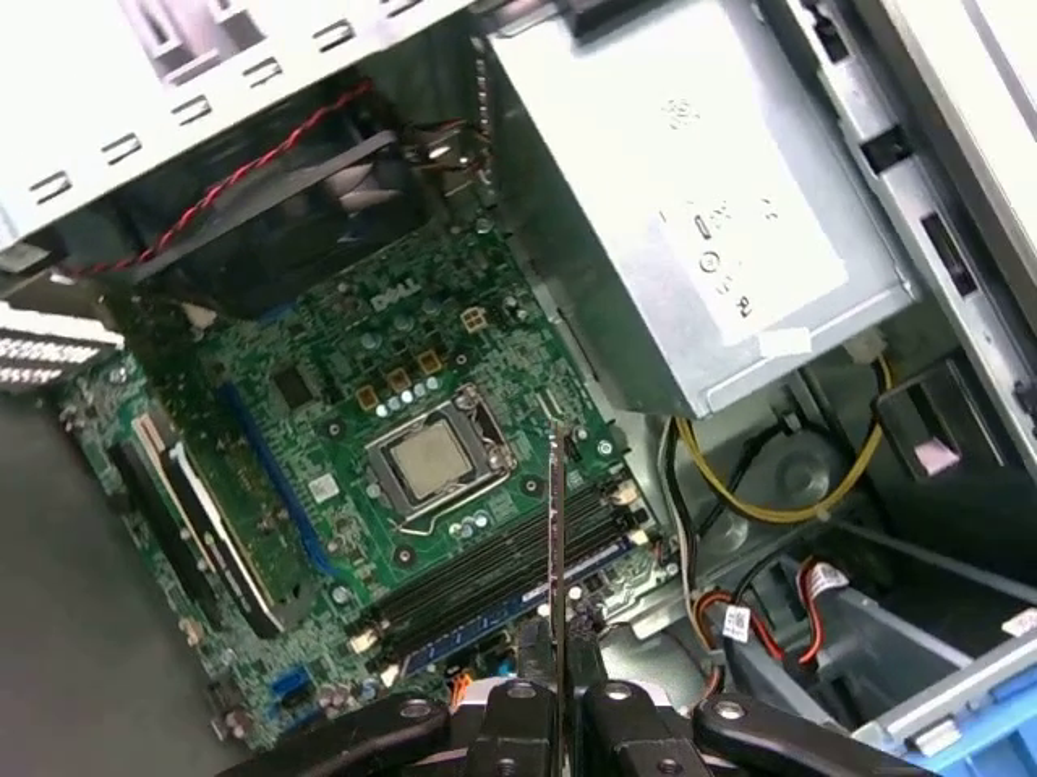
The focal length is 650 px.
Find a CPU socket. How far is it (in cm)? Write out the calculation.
Position in the image: (448, 454)
Opposite edges: (381, 490), (497, 425)
Size in the image = sqrt((497 - 381)^2 + (490 - 425)^2) = 133 px
Physical size ≈ 6.8 cm
Distance from the camera = focal length * physical size / size in the image = 650 * 6.8 / 133 = 33.2 cm
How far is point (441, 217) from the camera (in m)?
0.318
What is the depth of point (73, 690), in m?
0.257
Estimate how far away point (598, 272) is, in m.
0.217
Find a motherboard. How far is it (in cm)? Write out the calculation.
Position in the image: (321, 470)
Opposite edges: (148, 562), (568, 356)
Size in the image = sqrt((568 - 148)^2 + (562 - 356)^2) = 468 px
Physical size ≈ 24.3 cm
Distance from the camera = focal length * physical size / size in the image = 650 * 24.3 / 468 = 33.8 cm
